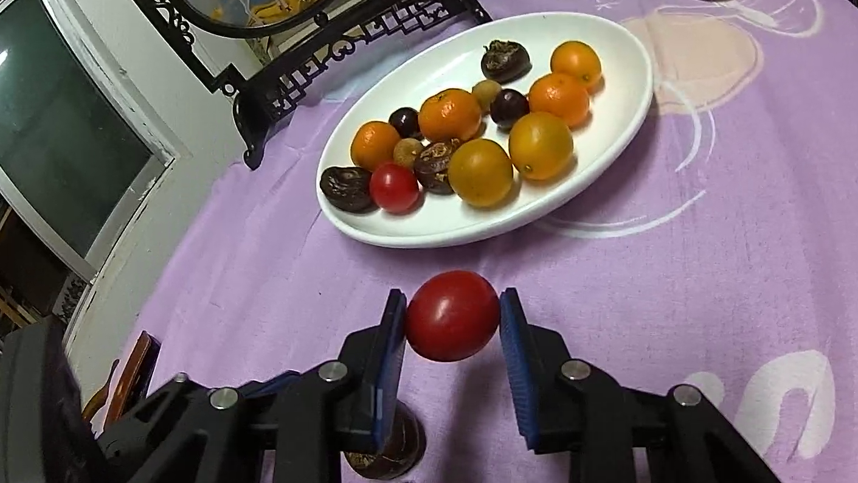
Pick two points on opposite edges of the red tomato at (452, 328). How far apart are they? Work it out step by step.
Real size ≈ 2.9 cm
Endpoints: (452, 271), (452, 361)
Apparent size = 361 − 271 = 90 px
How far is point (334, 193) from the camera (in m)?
0.242
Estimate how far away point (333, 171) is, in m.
0.249
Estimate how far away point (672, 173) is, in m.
0.179
